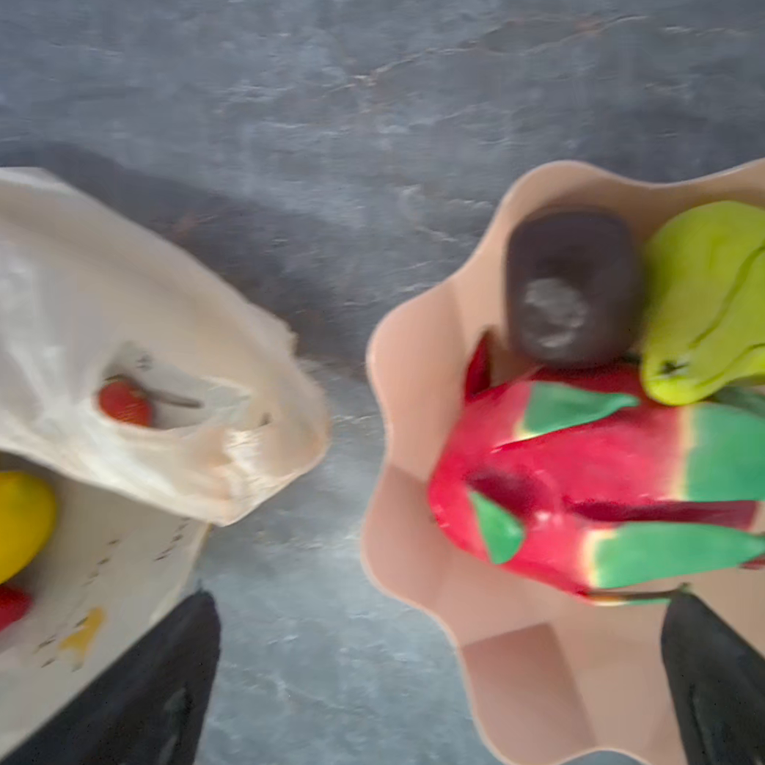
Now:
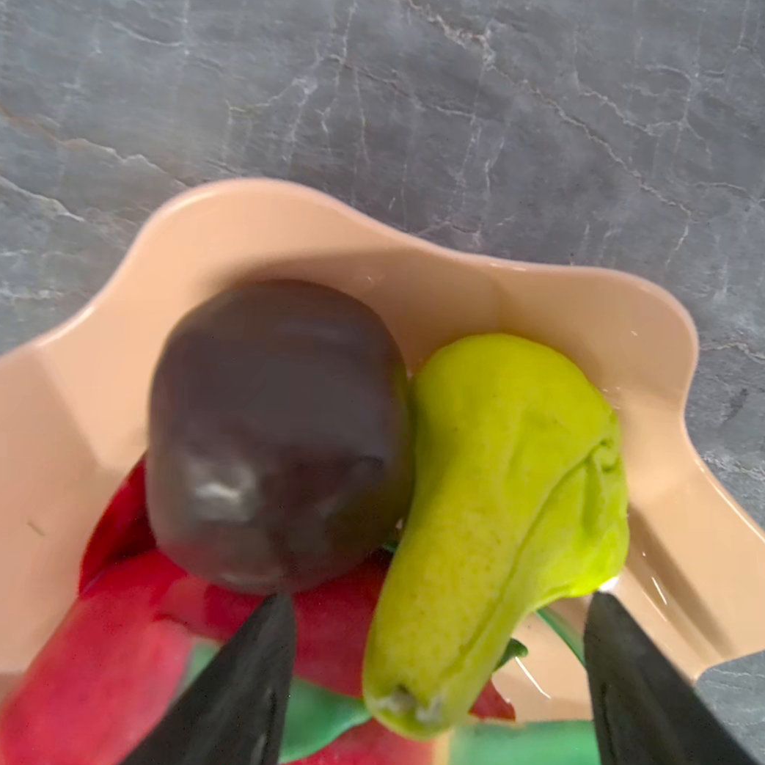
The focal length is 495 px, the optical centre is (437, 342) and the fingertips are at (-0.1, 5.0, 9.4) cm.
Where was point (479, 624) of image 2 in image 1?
[704, 332]
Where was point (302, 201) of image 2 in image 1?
[567, 167]
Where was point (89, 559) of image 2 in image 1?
[473, 398]
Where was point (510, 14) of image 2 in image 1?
[700, 67]
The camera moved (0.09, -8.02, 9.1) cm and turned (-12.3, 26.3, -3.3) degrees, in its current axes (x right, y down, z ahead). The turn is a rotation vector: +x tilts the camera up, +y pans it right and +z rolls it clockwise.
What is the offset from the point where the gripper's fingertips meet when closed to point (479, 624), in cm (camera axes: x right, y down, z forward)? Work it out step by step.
Same point in image 1: (704, 332)
Lens distortion: small
With the camera's turn undone = (704, 332) rotated by (12.3, -26.3, 3.3) degrees = (460, 238)
Shift in y = 238 − 624 = -386 px
Pixels from centre = 238 − 342 = -104 px
Depth = (focal length × move down − pixels from centre × move ahead) ÷ shift = (495 × (-8.02) − (-104) × 9.1) ÷ (-386) = (-3969.9 − (-946.4)) ÷ (-386) = -3023.5 ÷ (-386) = 7.8 cm
Right of the camera ≈ 0.7 cm
Down from the camera ≈ 4.2 cm
Offset = (right, down, depth) − fingertips = (0.7, 4.2, 7.8) − (-0.1, 5.0, 9.4) = (0.8, -0.8, -1.6) cm
Would the fingertips close on that exact spot? maybe
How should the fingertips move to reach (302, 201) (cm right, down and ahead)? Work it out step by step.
Same point in image 1: (567, 167)
Lens distortion: small, but non-square pixels can throw off triangulation
Depth by eye ≈ 9.8 cm
Right of the camera ≈ -2.7 cm
Down from the camera ≈ -2.6 cm
Offset = (right, down, depth) − fingertips = (-2.7, -2.6, 9.8) − (-0.1, 5.0, 9.4) = (-2.6, -7.6, 0.4) cm
Would the fingertips close on that exact spot? no
